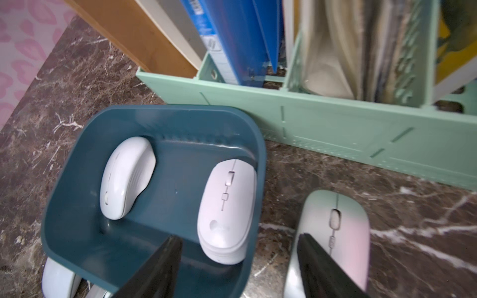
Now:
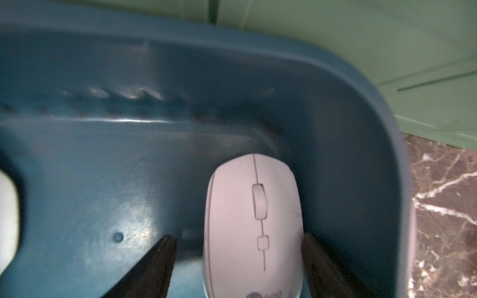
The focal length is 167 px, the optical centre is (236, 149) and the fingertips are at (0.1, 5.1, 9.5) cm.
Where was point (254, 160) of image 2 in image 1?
[235, 161]
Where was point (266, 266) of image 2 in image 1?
[223, 209]
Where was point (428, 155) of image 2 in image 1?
[408, 189]
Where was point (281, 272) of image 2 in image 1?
[231, 215]
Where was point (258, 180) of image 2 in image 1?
[232, 170]
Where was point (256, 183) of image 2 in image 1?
[231, 171]
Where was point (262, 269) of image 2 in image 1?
[221, 209]
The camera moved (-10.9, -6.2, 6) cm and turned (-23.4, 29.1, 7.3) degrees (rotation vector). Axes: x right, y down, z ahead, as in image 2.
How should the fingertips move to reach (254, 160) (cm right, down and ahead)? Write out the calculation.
Match in image 1: (235, 161)
Lens distortion: small
Corrected for the turn = (235, 161) rotated by (23.4, -29.1, -7.3) degrees = (134, 92)
Disparity in x = 134 - 254 = -120 px
Pixels from centre = 134 - 236 = -102 px
Depth = (focal length × move right - pixels from centre × move ahead) / disparity = (167 × (-10.9) - (-102) × 6) / (-120) = (-1820.3 - (-612)) / (-120) = -1208.3 / (-120) = 10.1 cm
Right of the camera = (x - centre x) × depth / focal length = (254 - 236) × 10.1 / 167 = 1.1 cm
Down from the camera = (y - centre y) × depth / focal length = (160 - 149) × 10.1 / 167 = 0.7 cm
From the fingertips = (right, down, depth) - fingertips = (1.1, 0.7, 10.1) - (0.1, 5.1, 9.5) = (1.0, -4.4, 0.6) cm
Is that point where the fingertips would close? no
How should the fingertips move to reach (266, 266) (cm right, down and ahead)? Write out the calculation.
Match in image 1: (223, 209)
Lens distortion: small
Corrected for the turn = (223, 209) rotated by (23.4, -29.1, -7.3) degrees = (133, 148)
Disparity in x = 133 - 266 = -133 px
Pixels from centre = 133 - 236 = -103 px
Depth = (focal length × move right - pixels from centre × move ahead) / disparity = (167 × (-10.9) - (-103) × 6) / (-133) = (-1820.3 - (-618)) / (-133) = -1202.3 / (-133) = 9.0 cm
Right of the camera ≈ 1.6 cm
Down from the camera ≈ 5.9 cm
From the fingertips = (right, down, depth) - fingertips = (1.6, 5.9, 9.0) - (0.1, 5.1, 9.5) = (1.5, 0.8, -0.5) cm
Is that point where the fingertips would close? yes
